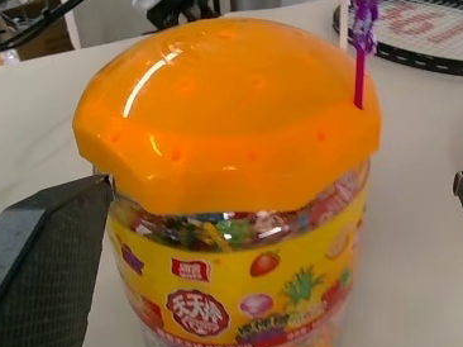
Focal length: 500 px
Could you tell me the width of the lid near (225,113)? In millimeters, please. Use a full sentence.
The true width of the lid near (225,113) is 133mm.
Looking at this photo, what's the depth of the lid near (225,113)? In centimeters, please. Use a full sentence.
The estimated depth of the lid near (225,113) from the camera is 20cm.
